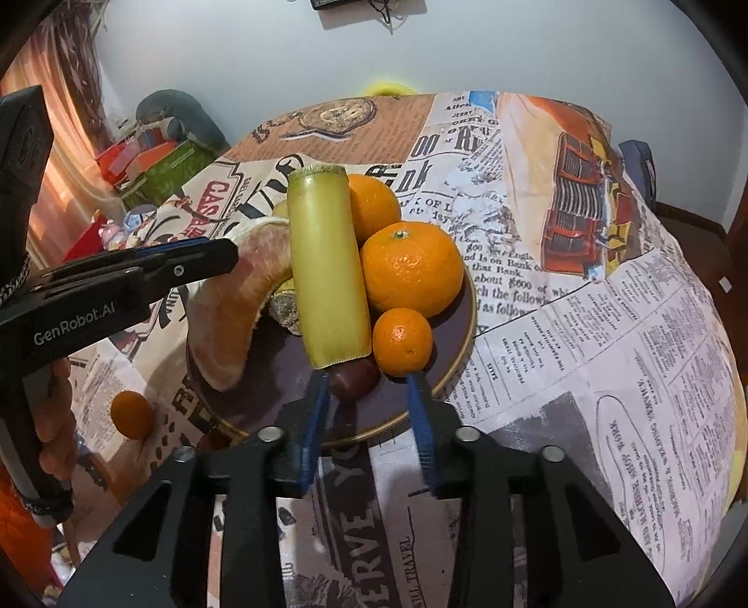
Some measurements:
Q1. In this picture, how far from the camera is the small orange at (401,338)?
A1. about 134 mm

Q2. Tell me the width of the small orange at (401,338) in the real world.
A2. about 29 mm

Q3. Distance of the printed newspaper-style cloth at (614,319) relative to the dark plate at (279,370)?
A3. about 220 mm

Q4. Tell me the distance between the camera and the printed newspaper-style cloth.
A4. about 136 mm

